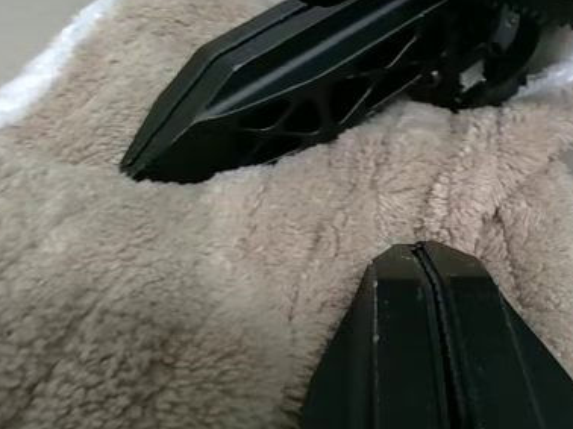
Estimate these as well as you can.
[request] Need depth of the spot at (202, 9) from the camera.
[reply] Its depth is about 155 mm.
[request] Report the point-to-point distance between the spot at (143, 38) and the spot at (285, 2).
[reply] 38 mm or so.
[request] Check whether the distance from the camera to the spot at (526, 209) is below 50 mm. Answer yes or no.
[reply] no
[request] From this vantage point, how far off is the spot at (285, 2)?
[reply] Roughly 130 mm from the viewpoint.
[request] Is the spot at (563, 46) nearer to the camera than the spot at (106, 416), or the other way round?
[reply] The spot at (106, 416), it seems.
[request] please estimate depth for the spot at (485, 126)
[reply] It's roughly 139 mm from the lens.
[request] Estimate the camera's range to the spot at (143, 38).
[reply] 147 mm.
